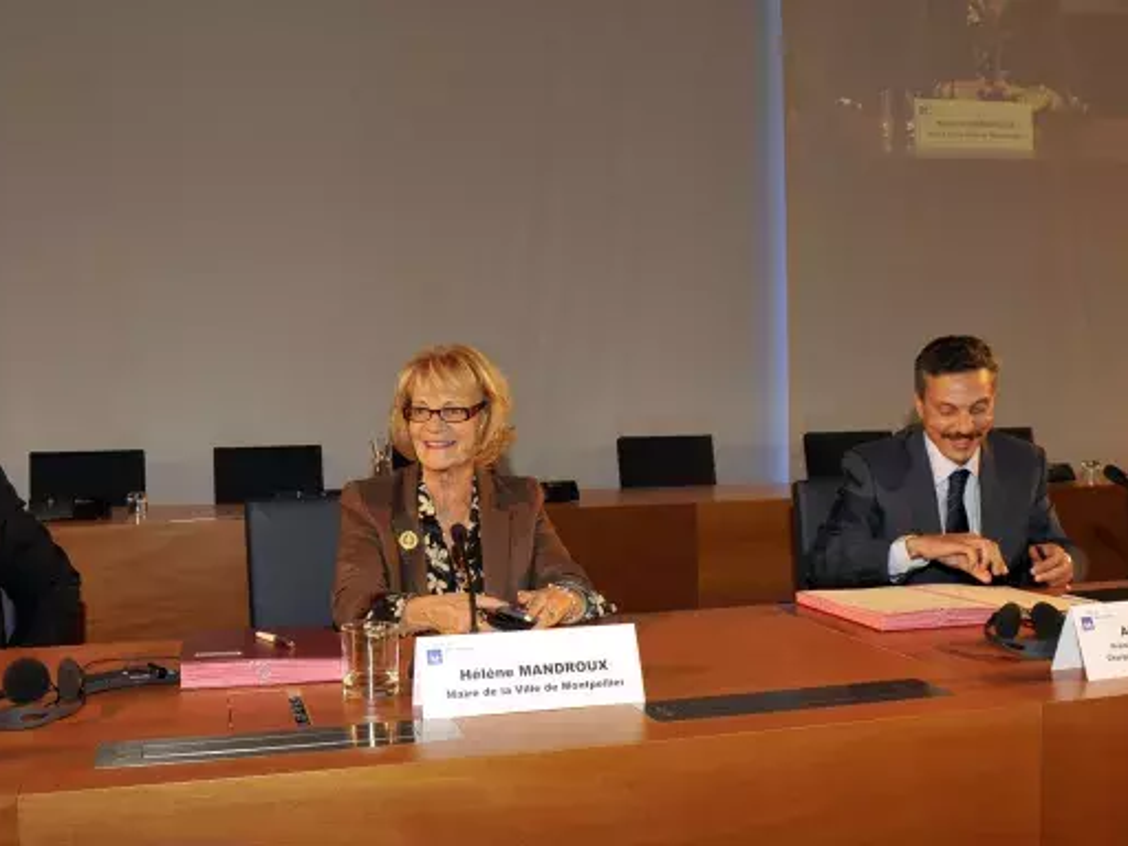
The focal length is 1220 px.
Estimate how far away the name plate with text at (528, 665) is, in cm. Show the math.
Edge pixels: (411, 679), (641, 664)
Actual span across the view ≈ 29.2 cm
Span in pixels = sqrt((641 - 411)^2 + (679 - 664)^2) = 230 px
Depth = focal length * actual span / span in pixels = 1220 * 29.2 / 230 = 154.9 cm
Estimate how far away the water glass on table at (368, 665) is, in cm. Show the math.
Edge pixels: (372, 620), (372, 699)
Actual span across the view ≈ 10.9 cm
Span in pixels = 699 - 620 = 79 px
Depth = focal length * actual span / span in pixels = 1220 * 10.9 / 79 = 168.3 cm
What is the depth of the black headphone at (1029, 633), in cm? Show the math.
Edge pixels: (984, 626), (1063, 626)
Actual span across the view ≈ 12.0 cm
Span in pixels = 1063 - 984 = 79 px
Depth = focal length * actual span / span in pixels = 1220 * 12.0 / 79 = 185.3 cm
